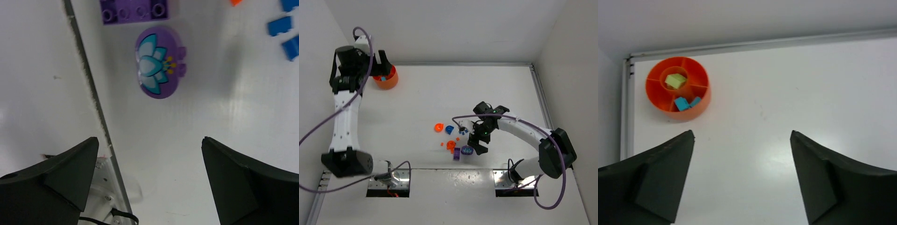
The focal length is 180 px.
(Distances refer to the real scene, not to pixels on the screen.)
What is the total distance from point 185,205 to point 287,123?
0.180 m

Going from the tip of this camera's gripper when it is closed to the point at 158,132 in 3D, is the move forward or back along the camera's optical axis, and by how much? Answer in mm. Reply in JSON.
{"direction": "forward", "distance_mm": 83}

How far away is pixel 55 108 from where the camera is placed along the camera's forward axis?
25.3cm

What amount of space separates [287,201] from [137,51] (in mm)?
147

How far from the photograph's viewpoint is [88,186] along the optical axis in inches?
4.95

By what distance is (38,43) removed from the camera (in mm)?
214

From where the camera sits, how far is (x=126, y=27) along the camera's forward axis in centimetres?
18.6

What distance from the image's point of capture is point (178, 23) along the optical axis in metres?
0.172

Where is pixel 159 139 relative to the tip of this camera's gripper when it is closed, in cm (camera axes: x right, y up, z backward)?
(1.1, -1.1, -8.7)

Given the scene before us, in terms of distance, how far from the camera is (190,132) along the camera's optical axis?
220 mm

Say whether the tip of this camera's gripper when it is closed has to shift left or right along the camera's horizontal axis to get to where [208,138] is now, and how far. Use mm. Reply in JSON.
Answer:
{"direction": "right", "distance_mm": 45}

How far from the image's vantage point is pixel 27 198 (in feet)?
0.211

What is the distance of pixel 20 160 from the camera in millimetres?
329

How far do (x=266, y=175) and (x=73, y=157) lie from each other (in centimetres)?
9.4

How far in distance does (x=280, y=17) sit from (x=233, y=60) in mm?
47

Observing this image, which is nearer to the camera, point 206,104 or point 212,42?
point 212,42

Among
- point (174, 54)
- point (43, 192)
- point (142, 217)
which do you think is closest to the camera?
point (43, 192)

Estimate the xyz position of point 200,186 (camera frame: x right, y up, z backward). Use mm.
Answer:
(65, -98, -252)

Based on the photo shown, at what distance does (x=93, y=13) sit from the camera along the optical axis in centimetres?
18.8

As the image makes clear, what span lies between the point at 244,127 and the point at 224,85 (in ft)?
0.178

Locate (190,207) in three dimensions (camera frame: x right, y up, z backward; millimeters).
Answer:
(56, -139, -275)

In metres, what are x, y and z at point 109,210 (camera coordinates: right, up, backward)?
(-0.067, -0.147, -0.282)

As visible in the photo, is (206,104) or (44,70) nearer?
(206,104)

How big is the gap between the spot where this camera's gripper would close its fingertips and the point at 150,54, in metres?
0.075

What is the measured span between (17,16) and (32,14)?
0.020m

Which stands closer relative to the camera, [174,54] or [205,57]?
[174,54]

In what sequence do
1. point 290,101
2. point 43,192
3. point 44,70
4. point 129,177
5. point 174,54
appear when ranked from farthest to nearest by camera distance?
point 129,177 > point 44,70 > point 290,101 > point 174,54 > point 43,192
